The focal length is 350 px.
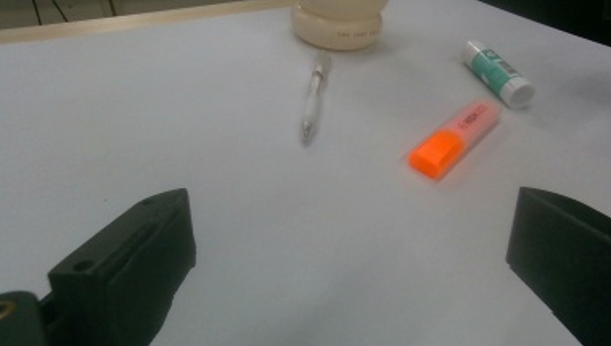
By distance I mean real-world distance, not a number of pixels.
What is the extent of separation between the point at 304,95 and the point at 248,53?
0.092 meters

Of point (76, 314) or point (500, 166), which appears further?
point (500, 166)

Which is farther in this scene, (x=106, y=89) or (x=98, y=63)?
(x=98, y=63)

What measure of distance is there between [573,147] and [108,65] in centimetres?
39.8

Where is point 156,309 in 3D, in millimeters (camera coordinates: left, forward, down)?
(31, 72, 28)

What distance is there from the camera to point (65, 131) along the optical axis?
238mm

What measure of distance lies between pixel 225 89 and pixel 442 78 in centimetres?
21.2

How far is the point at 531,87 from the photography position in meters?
0.300

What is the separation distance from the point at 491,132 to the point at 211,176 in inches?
8.76

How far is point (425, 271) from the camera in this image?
178 millimetres

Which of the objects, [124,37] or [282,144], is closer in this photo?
[282,144]

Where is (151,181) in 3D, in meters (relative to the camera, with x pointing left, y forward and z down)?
(0.092, 0.210, 0.005)

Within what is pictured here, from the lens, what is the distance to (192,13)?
0.479 m

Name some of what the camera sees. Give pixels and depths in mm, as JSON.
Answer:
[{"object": "highlighter", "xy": [457, 135], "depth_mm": 249}]

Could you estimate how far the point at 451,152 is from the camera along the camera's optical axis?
0.777 ft

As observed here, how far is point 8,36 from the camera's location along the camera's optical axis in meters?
0.384

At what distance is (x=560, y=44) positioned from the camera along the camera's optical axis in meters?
0.454

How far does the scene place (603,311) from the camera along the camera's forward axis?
6.2 cm
